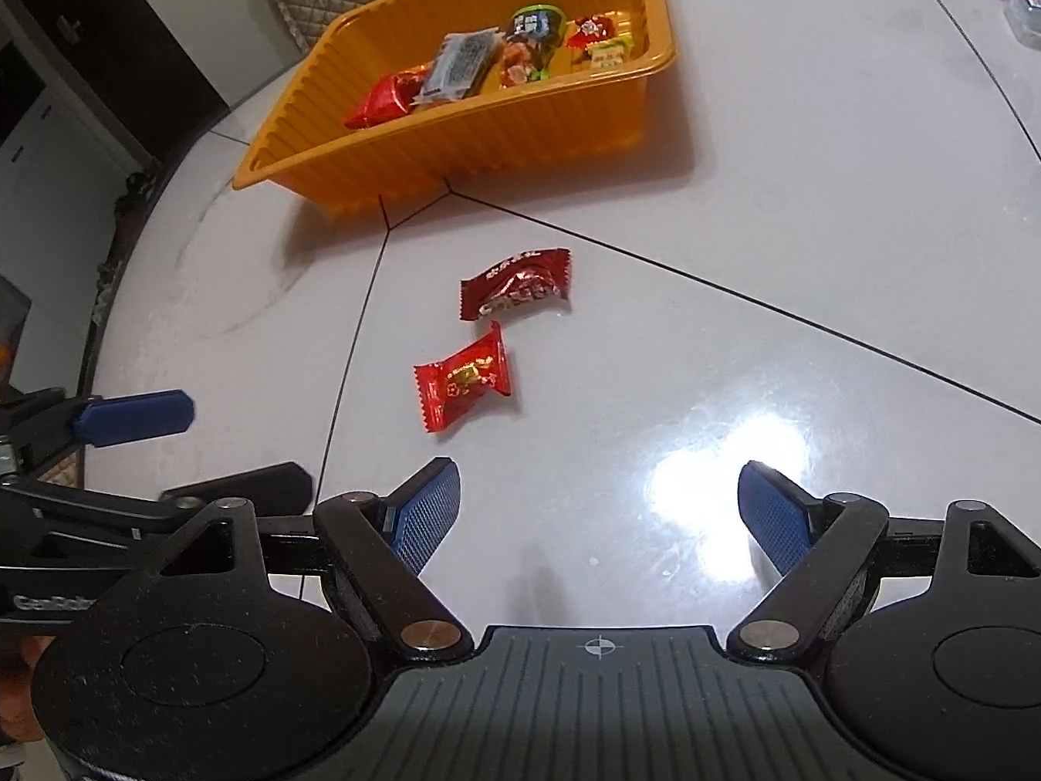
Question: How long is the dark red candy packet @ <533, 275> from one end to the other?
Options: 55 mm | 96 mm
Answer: 55 mm

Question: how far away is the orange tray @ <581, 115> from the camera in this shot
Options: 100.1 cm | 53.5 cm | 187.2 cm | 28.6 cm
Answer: 28.6 cm

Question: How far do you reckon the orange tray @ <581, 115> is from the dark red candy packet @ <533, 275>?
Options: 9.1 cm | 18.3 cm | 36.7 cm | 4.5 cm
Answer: 9.1 cm

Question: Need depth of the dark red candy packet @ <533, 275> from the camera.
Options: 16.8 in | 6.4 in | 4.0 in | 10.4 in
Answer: 10.4 in

